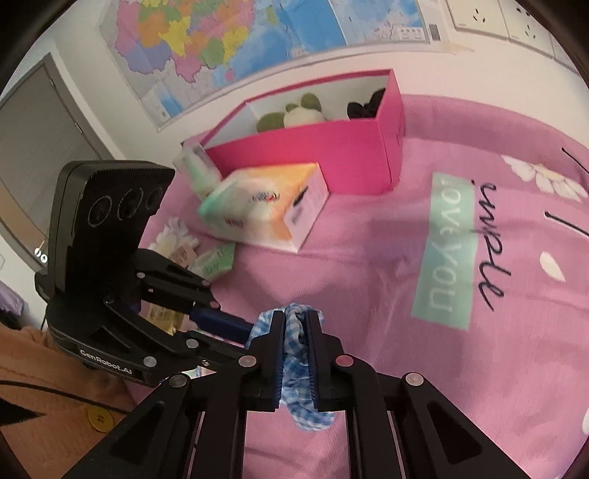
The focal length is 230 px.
Prompt: How far back from the lens is the point at [240, 114], in millimeters? No need to be exact. Just the number.
Response: 356

Prompt: Range to the point at [381, 381], in millimeters? No need to be exact. Just the number.
Response: 67

Prompt: The point at [323, 289] to the point at [397, 238], how far, in millimeters? No need to be exact. Just the number.
Response: 79

Prompt: i need the depth for the point at [267, 225]
[millimeters] No need to be exact. Just the number.
Response: 206

Prompt: What's the camera's distance to the point at [268, 104], in millimeters? No need to be exact. Just the number.
Response: 354

Prompt: Please report the distance between the lens and the point at [455, 325]. [millimeters] No need to be exact. Just the number.
Response: 127

Prompt: From the viewpoint of this shot, is the point at [397, 238] under 100 millimeters away? Reply YES or NO.
Response: NO.

